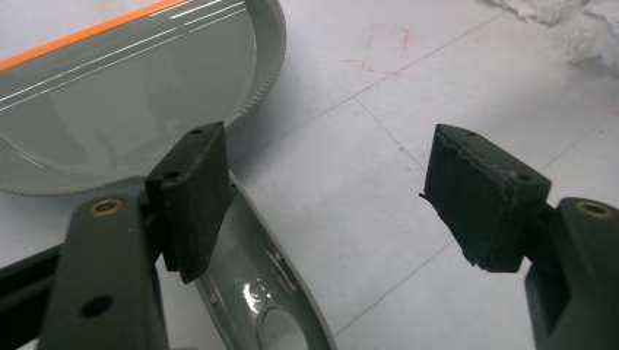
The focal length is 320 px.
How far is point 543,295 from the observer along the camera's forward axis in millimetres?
67

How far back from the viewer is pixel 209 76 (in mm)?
189

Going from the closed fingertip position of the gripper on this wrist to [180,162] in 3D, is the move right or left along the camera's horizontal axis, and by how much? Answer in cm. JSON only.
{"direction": "left", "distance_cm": 3.8}

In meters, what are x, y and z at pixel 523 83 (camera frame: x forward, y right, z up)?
(0.187, 0.127, 0.055)

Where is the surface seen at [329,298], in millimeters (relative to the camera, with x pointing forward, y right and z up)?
(133, 8, -52)

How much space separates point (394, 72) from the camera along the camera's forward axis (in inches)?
7.58

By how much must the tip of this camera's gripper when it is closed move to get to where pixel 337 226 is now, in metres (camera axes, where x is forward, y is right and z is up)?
(0.040, 0.008, -0.029)

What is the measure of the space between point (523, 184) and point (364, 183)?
9.0cm

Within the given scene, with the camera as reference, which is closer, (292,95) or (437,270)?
(437,270)

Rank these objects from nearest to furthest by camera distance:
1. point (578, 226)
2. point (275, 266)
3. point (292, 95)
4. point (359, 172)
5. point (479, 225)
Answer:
point (578, 226), point (479, 225), point (275, 266), point (359, 172), point (292, 95)

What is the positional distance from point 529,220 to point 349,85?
0.438 feet

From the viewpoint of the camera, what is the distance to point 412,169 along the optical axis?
0.531 feet

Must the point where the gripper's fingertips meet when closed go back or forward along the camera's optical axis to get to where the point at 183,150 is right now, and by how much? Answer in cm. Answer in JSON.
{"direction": "back", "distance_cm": 2.0}

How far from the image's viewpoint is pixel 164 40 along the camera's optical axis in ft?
0.661

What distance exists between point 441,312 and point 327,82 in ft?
0.440

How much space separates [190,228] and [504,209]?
0.249ft

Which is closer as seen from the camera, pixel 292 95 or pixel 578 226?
pixel 578 226

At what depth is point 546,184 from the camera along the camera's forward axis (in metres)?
0.072

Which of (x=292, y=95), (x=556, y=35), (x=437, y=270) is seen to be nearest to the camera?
(x=437, y=270)

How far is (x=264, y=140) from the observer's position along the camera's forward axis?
17.0 cm

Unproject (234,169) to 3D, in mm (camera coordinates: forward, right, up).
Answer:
(161, -38, 3)

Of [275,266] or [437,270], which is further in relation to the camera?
[437,270]

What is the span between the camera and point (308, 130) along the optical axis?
173 millimetres

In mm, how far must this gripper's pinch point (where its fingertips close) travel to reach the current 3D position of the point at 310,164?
56

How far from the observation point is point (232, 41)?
0.203 meters

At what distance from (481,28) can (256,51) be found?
14.9 cm

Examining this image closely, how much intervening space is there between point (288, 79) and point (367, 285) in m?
0.124
